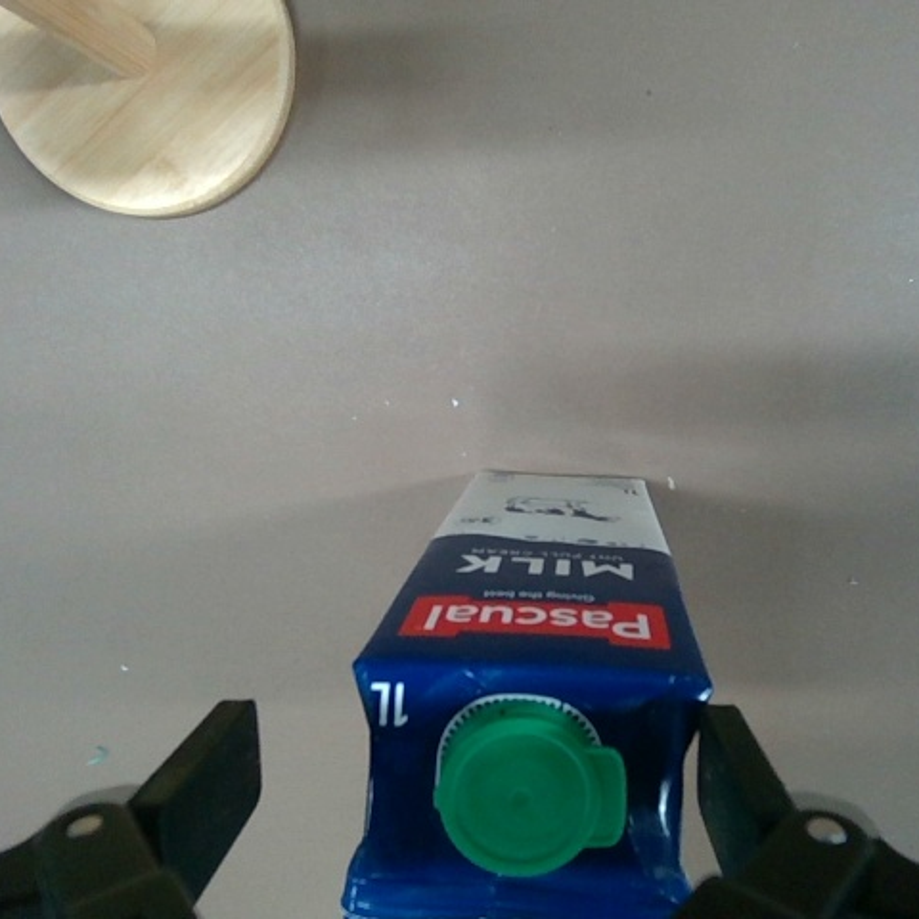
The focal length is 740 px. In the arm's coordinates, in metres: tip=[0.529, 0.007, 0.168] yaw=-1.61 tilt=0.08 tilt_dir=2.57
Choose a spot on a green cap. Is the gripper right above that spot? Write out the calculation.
Green cap: pixel (531, 793)
Going straight down, the gripper lands at: (476, 748)
Offset right in the picture ~ 0.013 m
Offset up in the picture ~ 0.006 m (measured parallel to the ground, though from here the point appears below the landing spot)
Picture right, in the arm's axes = (cos(yaw), sin(yaw)) = (cos(-1.61), sin(-1.61)) = (-0.039, -0.999)
Picture up, in the arm's axes = (-sin(yaw), cos(yaw)) = (0.999, -0.039)
Move = offset right * picture right + offset up * picture up = 0.013 * (-0.039, -0.999) + 0.006 * (0.999, -0.039) = (0.005, -0.013) m
New position = tip + move = (0.529, 0.007) + (0.005, -0.013) = (0.534, -0.006) m
Distance to move = sqrt(0.005**2 + (-0.013)**2) = 0.014 m
Lined up (within 0.02 m)? 0.014 < 0.02, so yes
